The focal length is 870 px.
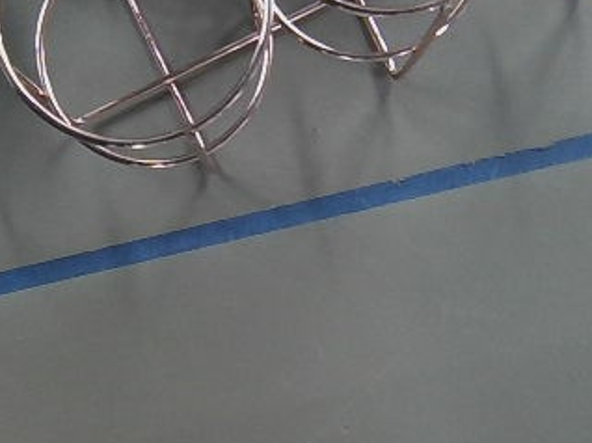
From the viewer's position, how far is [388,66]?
1.242 feet

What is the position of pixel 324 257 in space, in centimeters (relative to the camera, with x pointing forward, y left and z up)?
(37.7, -1.2, -1.6)

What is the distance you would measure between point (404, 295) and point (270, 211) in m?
0.068

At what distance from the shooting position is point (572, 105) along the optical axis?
1.260ft

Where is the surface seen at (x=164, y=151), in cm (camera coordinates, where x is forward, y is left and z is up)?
(37.7, 5.7, 3.0)

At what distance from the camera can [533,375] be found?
0.379 meters

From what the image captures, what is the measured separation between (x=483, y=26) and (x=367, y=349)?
0.481ft

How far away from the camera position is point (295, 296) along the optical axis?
0.376 metres

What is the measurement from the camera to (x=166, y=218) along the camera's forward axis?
375 millimetres

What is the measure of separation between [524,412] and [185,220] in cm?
16.9

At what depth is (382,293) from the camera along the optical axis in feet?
1.239

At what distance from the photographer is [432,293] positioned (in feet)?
1.242

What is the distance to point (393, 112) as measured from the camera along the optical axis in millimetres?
381

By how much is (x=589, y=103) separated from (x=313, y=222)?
128 mm

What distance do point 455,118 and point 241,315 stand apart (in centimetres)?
12.5

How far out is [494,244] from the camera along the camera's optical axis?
38.0cm

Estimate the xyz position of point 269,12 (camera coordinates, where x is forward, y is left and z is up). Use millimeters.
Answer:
(290, 9, 69)

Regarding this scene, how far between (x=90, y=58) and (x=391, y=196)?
0.471 feet
